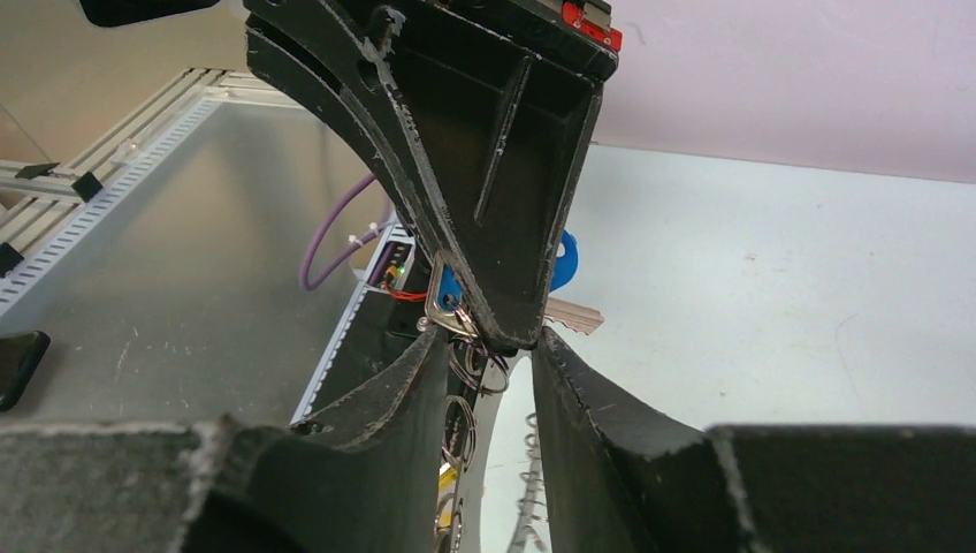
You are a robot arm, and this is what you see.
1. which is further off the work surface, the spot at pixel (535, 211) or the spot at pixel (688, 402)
the spot at pixel (535, 211)
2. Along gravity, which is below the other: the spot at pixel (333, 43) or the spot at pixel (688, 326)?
the spot at pixel (688, 326)
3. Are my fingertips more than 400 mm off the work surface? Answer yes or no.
no
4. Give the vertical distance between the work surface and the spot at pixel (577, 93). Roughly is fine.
307 mm
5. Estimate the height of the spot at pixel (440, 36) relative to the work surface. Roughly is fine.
323 mm
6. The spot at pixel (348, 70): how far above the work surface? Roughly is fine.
320 mm
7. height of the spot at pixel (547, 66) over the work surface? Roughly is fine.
315 mm
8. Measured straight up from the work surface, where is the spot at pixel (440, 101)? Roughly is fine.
310 mm
